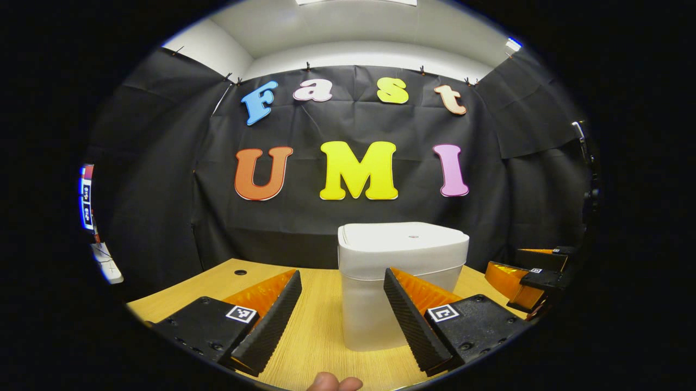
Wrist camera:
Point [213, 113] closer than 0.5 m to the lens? No
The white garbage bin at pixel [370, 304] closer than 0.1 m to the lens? No
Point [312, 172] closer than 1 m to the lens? Yes
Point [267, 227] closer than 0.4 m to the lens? No
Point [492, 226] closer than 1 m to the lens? Yes
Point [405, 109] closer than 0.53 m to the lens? No
